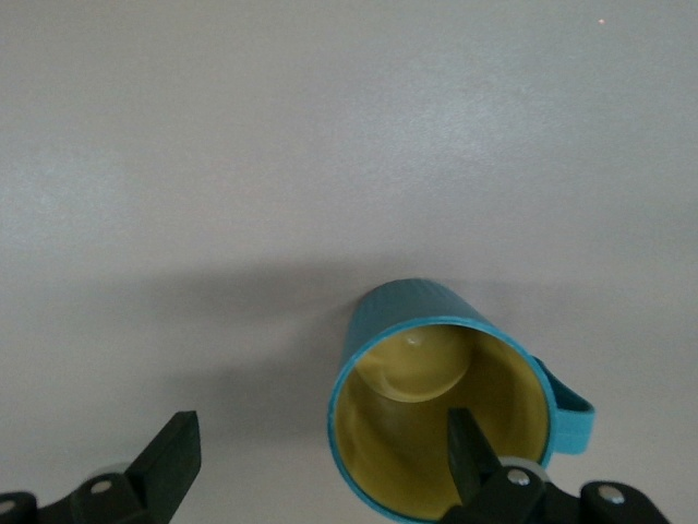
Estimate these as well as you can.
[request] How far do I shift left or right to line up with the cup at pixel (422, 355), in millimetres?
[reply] 51 millimetres right.
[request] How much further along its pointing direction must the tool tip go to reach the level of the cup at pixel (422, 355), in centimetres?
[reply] About 7.1 centimetres.
